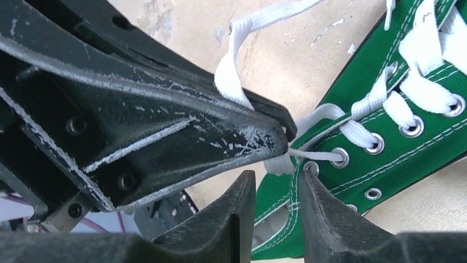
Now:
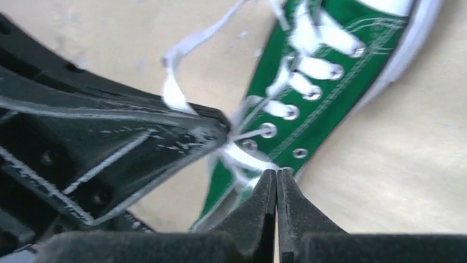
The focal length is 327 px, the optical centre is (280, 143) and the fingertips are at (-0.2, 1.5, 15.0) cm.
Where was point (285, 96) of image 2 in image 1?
[372, 120]
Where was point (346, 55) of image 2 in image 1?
out of view
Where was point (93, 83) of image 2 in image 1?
[139, 45]
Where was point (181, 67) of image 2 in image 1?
[251, 44]
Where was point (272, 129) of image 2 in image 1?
[346, 158]
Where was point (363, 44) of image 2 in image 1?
out of view
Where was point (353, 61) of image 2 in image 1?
out of view
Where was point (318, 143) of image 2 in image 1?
[399, 189]
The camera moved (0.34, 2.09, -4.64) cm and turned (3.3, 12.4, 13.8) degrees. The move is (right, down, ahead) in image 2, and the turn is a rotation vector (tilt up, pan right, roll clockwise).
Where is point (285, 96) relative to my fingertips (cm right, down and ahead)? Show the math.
Same point in image 1: (372, 120)
Lens distortion: small
Corrected for the turn = (372, 120) rotated by (-3.3, -12.4, -13.8) degrees = (294, 127)
Parallax in y = 127 - 96 = 31 px
Pixels from centre = 127 - 143 = -16 px
Depth = (focal length * move down - pixels from centre * move ahead) / parallax = (327 * 2.09 - (-16) * (-4.64)) / 31 = (683.43 - 74.24) / 31 = 609.19 / 31 = 19.7 cm
Right of the camera = (x - centre x) * depth / focal length = (285 - 280) * 19.7 / 327 = 0.3 cm
Down from the camera = (y - centre y) * depth / focal length = (96 - 143) * 19.7 / 327 = -2.8 cm
From the fingertips = (right, down, depth) - fingertips = (0.3, -2.8, 19.7) - (-0.2, 1.5, 15.0) = (0.5, -4.3, 4.7) cm
Would the fingertips close on that exact spot? no
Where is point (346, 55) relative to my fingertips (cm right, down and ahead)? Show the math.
Same point in image 1: out of view, so can't triangulate
Depth by eye: about 18.2 cm
Right of the camera = (x - centre x) * depth / focal length = (346 - 280) * 18.2 / 327 = 3.7 cm
Down from the camera = (y - centre y) * depth / focal length = (55 - 143) * 18.2 / 327 = -4.9 cm
From the fingertips = (right, down, depth) - fingertips = (3.7, -4.9, 18.2) - (-0.2, 1.5, 15.0) = (3.9, -6.4, 3.2) cm
Would the fingertips close on that exact spot? no
